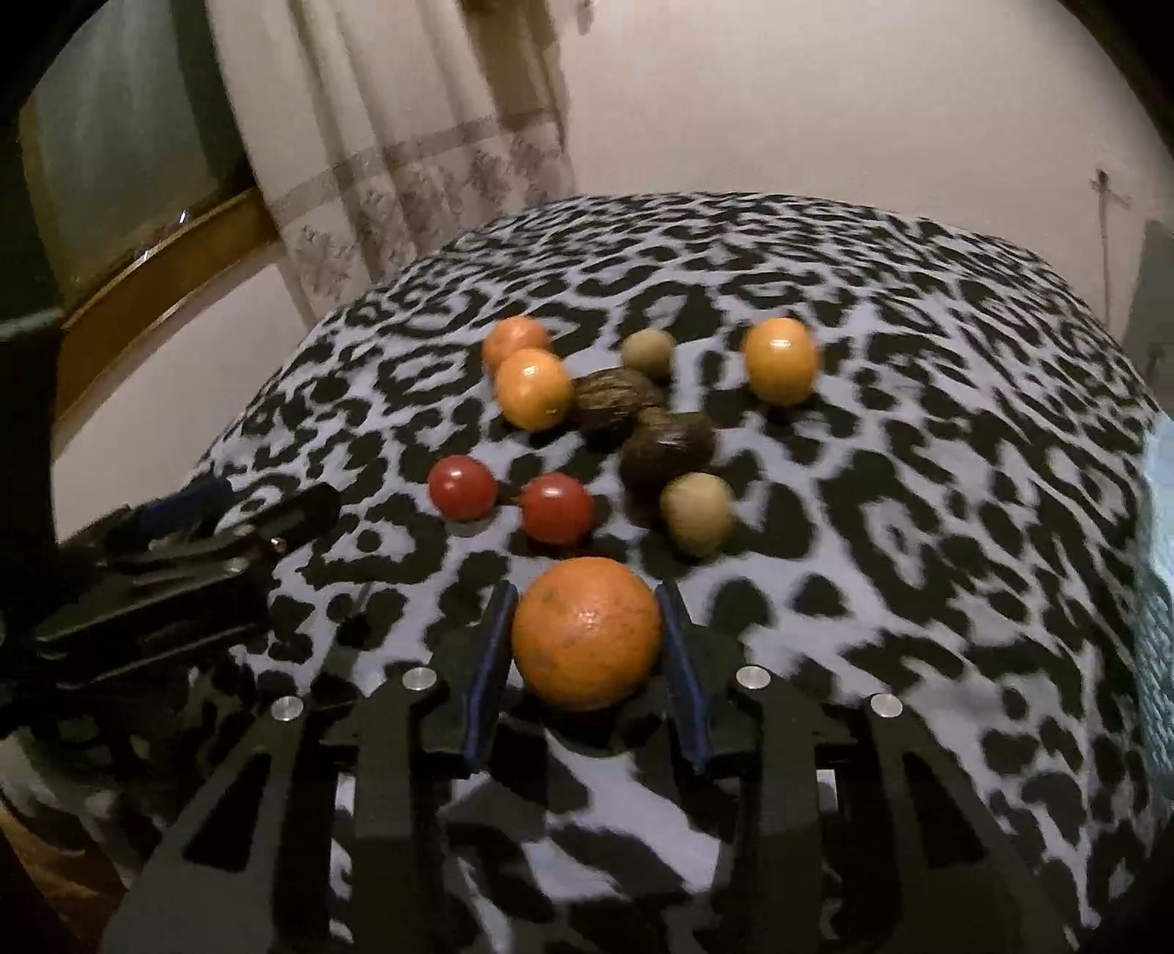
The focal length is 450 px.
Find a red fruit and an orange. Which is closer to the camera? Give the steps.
Red fruit: at (462, 488), depth ≈ 17.7 cm
Orange: at (588, 617), depth ≈ 10.3 cm
Comparison: 10.3 < 17.7
Answer: orange
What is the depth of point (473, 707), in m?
0.074
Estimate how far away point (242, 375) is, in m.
0.601
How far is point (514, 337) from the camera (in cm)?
23.1
